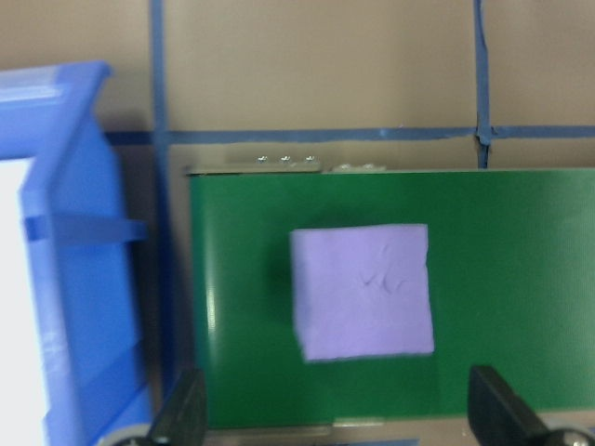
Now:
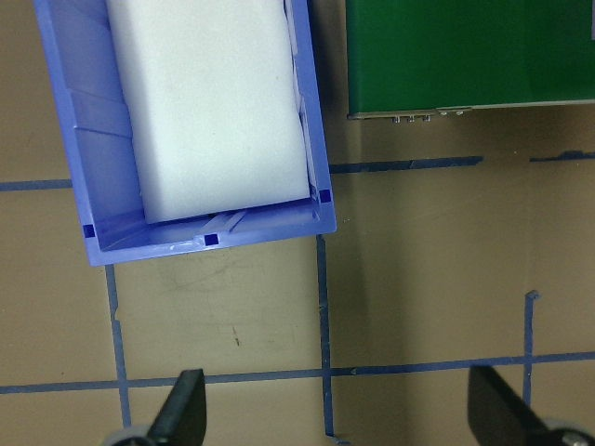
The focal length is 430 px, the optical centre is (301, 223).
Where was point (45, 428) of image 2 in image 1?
out of view
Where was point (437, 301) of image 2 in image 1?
out of view
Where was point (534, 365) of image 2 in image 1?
out of view
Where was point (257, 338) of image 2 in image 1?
out of view
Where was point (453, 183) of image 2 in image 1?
out of view
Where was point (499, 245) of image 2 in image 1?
out of view
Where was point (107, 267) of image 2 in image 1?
out of view
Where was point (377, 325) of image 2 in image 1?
out of view
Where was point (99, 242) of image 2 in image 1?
out of view
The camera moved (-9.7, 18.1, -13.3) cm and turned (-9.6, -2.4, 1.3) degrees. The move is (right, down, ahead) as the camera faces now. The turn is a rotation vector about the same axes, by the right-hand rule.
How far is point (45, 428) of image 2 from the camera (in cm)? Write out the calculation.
In image 1: out of view, so can't triangulate
Depth ≈ 52.5 cm
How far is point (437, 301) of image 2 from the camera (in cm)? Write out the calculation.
In image 1: out of view, so can't triangulate
Depth ≈ 50.1 cm
